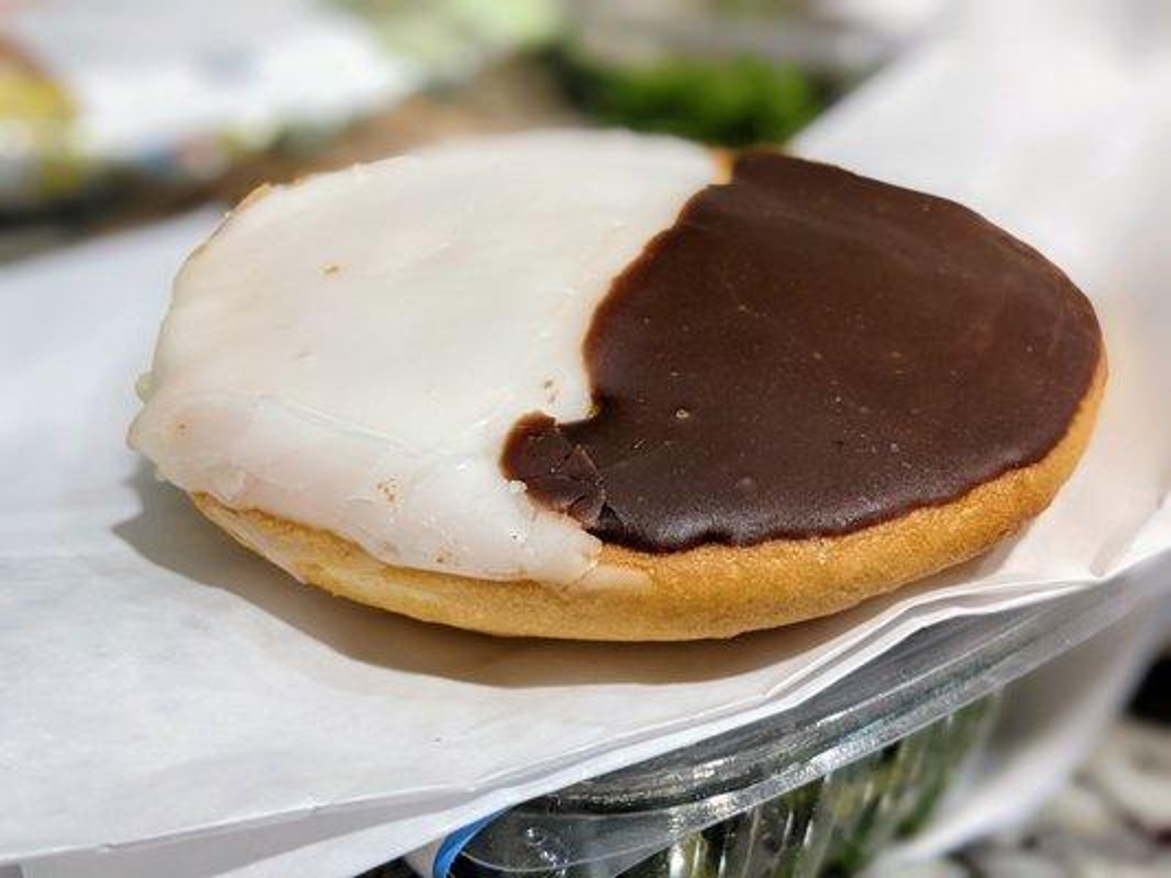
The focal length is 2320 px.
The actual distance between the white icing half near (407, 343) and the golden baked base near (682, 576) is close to 3.8 centimetres.
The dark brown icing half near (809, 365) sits 23.5 centimetres from the camera.
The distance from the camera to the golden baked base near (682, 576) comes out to 22.2 centimetres.
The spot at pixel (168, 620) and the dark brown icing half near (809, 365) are 7.0 centimetres apart.
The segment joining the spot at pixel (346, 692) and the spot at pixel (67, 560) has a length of 3.9 centimetres.
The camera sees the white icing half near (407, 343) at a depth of 23.6 centimetres.
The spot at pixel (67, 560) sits 24.9 centimetres from the camera.
